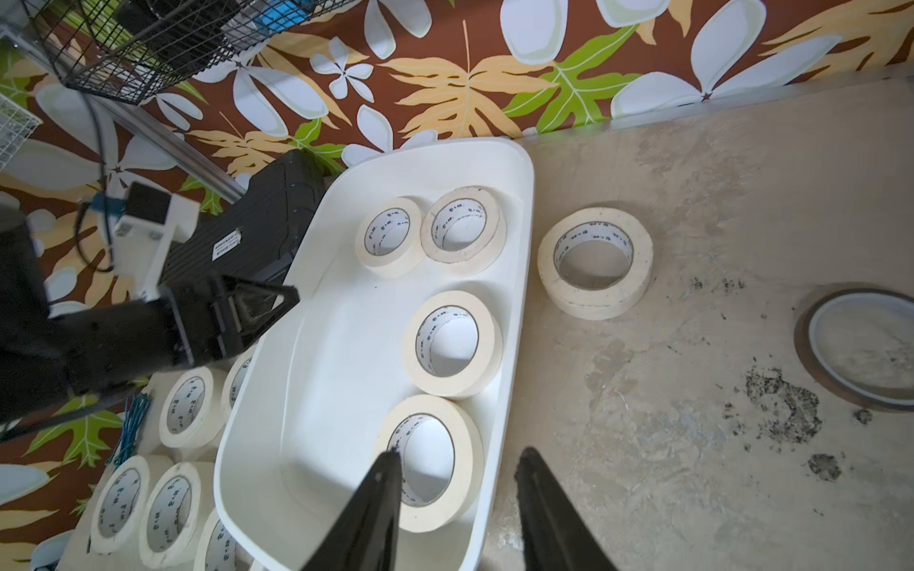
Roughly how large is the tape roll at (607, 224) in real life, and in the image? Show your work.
Actual size ≈ 12.1 cm
Edge pixels: (595, 208), (595, 319)
Size in the image = 319 - 208 = 111 px
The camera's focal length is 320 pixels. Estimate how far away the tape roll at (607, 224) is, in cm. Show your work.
Distance = focal length × actual size / size in the image = 320 × 12.1 / 111 = 34.9 cm
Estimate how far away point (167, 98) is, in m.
0.604
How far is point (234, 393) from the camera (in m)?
0.479
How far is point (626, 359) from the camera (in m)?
0.330
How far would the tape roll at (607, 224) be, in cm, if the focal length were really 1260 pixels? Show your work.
Distance = focal length × actual size / size in the image = 1260 × 12.1 / 111 = 137.4 cm
